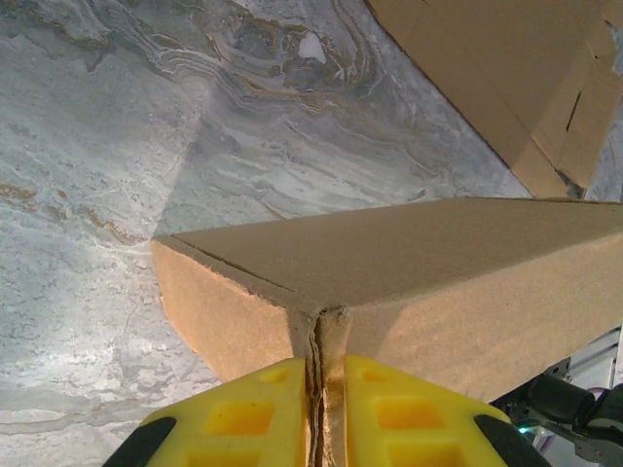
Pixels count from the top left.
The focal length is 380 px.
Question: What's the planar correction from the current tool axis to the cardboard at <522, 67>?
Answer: 20.9 cm to the right, 5.9 cm up.

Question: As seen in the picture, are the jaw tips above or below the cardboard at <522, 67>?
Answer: Below.

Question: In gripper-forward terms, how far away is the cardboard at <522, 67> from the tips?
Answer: About 36.3 cm.

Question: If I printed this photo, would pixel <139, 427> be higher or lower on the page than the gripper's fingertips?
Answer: Lower.

